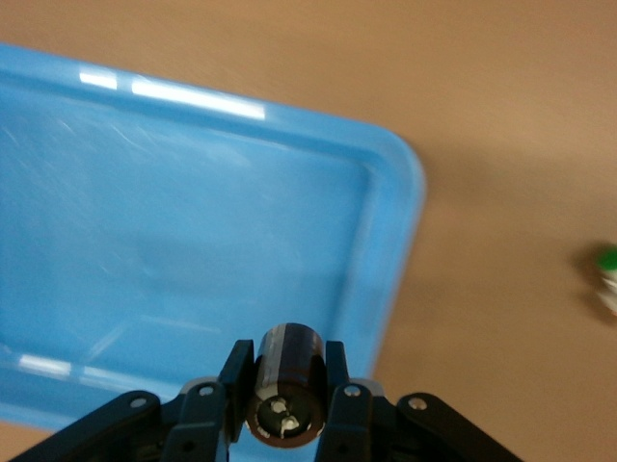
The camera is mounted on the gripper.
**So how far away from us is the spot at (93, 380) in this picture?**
293 millimetres

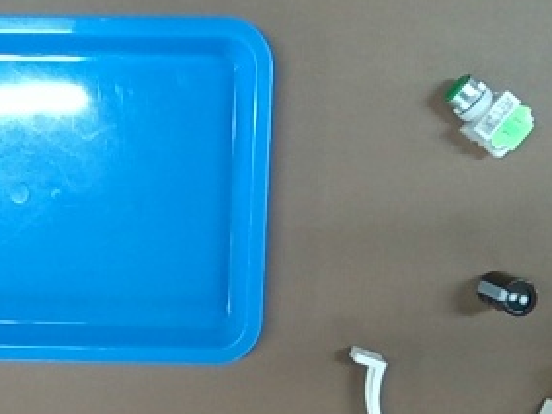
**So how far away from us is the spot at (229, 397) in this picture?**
627 millimetres

